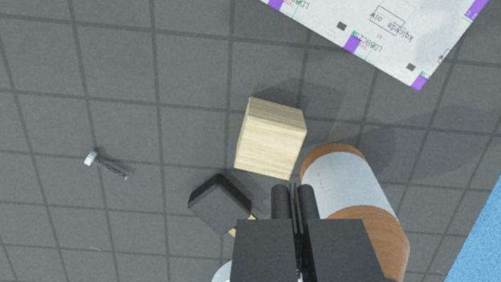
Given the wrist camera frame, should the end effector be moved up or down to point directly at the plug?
Down
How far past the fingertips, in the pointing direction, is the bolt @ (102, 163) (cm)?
13 cm
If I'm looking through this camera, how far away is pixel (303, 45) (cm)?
23 cm
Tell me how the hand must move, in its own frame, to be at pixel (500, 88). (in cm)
16 cm right; 1 cm up; 13 cm forward
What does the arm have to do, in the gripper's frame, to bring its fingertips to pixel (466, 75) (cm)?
14 cm right; 2 cm up; 13 cm forward
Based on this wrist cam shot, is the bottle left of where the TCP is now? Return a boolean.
False
